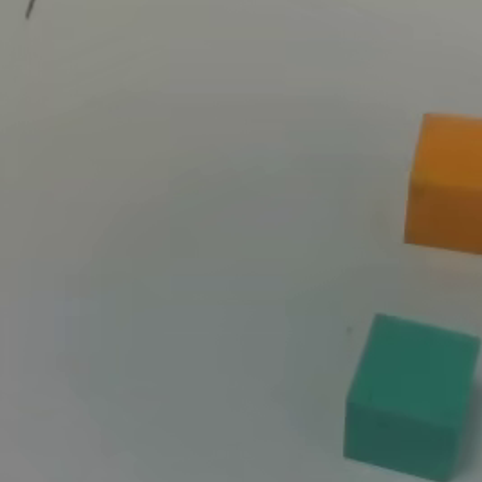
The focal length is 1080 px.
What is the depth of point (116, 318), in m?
0.451
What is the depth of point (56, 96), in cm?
53.7
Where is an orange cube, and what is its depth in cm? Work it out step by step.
Location: (463, 183)
Opposite edges: (453, 249), (468, 118)
Size in the image = sqrt((468 - 453)**2 + (249 - 118)**2) = 132 px
Actual size ~ 5.5 cm
Depth = focal length * actual size / size in the image = 1080 * 5.5 / 132 = 45.0 cm
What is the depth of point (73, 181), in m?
0.500
